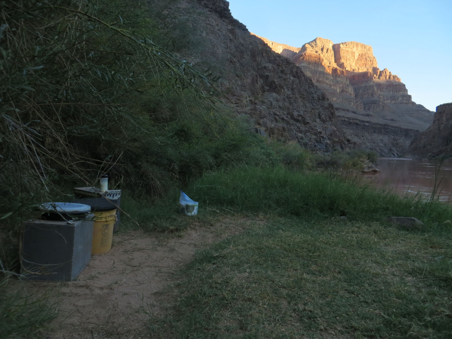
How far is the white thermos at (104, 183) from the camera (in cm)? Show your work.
Opposite edges: (105, 174), (105, 192)
True span across the view ≈ 26.6 cm
Apparent span = 192 − 174 = 18 px
Focal length ≈ 320 px
Depth = focal length × true span / apparent span = 320 × 26.6 / 18 = 472.9 cm
